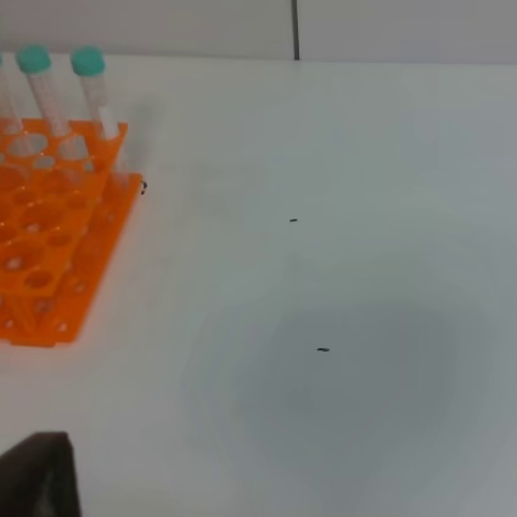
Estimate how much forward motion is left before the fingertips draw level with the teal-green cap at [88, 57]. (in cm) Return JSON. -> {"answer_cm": 40.6}
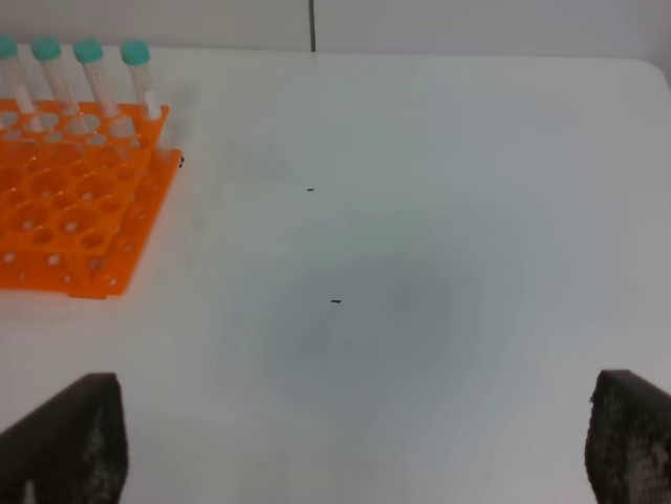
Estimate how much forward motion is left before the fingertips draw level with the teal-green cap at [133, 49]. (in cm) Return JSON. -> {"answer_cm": 40.5}
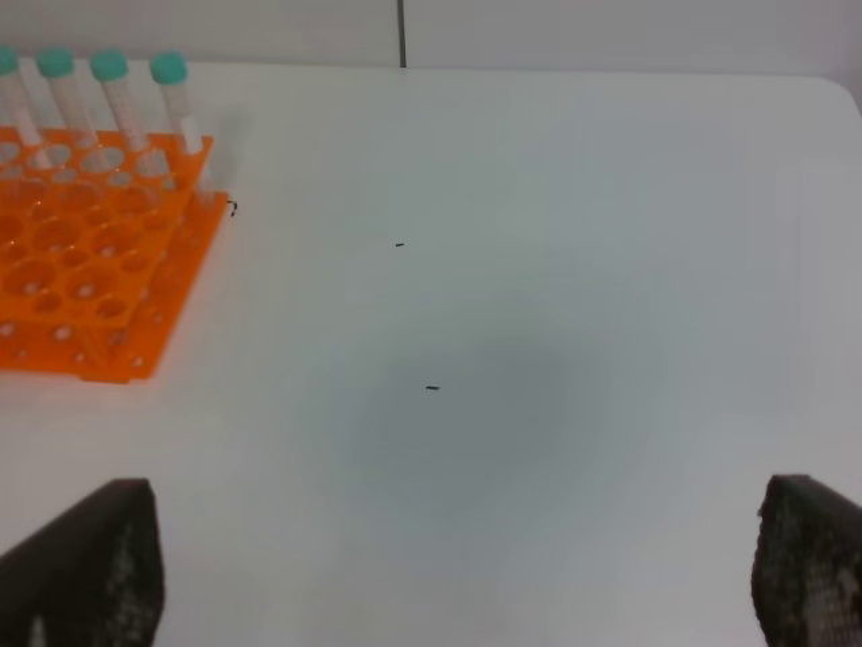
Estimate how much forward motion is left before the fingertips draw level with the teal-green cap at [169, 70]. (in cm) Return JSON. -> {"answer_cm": 40.5}
